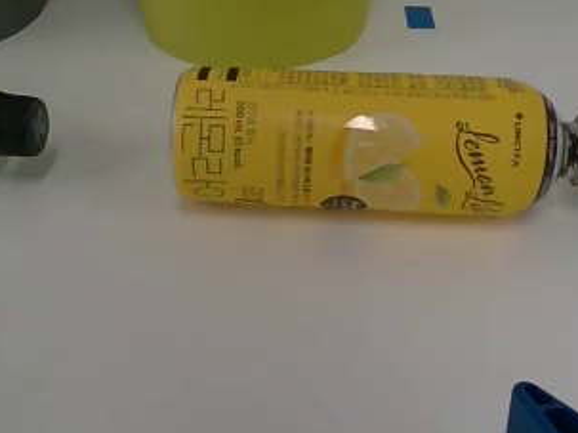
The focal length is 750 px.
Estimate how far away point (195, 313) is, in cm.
31.1
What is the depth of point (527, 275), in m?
0.324
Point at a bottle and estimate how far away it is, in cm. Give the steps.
Pixel: (365, 142)
Endpoints: (401, 211), (408, 76)
Apparent span = sqrt((408 - 401)^2 + (211 - 76)^2) = 135 px
Real span ≈ 6.1 cm
Distance = focal length * real span / apparent span = 750 * 6.1 / 135 = 33.9 cm
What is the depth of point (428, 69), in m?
0.472
